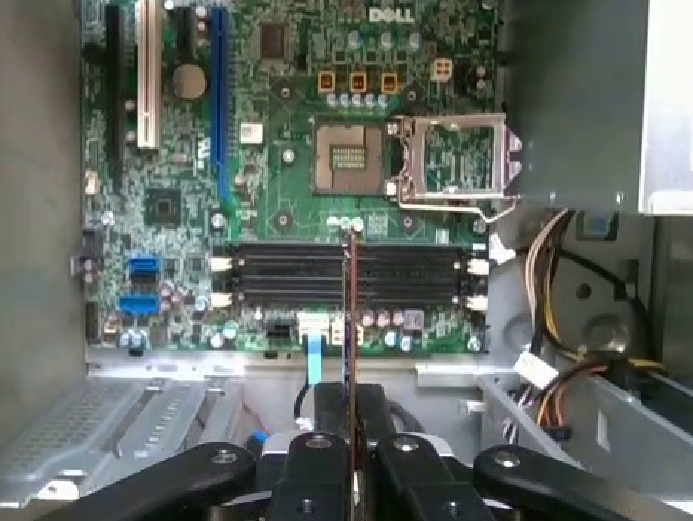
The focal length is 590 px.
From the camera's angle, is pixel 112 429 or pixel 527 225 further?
pixel 527 225

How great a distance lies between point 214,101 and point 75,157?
0.088 meters

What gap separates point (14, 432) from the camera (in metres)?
0.272

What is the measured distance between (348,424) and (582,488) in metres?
0.056

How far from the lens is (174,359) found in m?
0.367

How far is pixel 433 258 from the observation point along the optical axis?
0.356 meters

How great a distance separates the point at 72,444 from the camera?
263 millimetres

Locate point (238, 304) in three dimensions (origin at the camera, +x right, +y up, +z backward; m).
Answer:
(-0.066, -0.026, -0.355)

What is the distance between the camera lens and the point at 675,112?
0.217 m

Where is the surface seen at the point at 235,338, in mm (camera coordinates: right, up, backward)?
(-68, -48, -358)

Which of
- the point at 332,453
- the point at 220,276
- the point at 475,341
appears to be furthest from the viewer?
the point at 475,341

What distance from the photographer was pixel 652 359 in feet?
1.245

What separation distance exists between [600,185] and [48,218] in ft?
0.883

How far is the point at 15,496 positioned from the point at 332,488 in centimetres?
18.0

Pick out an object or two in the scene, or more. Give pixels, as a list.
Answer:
- ram [353,310]

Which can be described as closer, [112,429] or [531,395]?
[112,429]

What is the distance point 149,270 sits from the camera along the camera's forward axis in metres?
0.345

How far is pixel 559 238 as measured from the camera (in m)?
0.360
